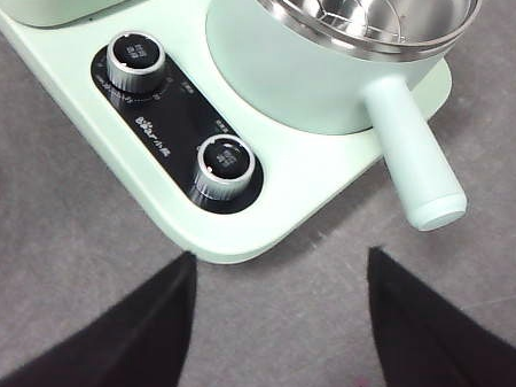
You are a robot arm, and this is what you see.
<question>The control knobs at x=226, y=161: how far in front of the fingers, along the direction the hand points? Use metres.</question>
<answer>0.163 m.</answer>
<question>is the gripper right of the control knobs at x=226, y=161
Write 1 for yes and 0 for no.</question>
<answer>1</answer>
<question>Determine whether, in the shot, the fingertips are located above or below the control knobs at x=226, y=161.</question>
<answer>Below.</answer>
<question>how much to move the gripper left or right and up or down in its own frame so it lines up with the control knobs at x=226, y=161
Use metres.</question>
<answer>Left: 0.031 m, down: 0.043 m.</answer>
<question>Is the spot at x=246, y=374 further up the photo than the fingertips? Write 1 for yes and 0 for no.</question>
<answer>0.</answer>
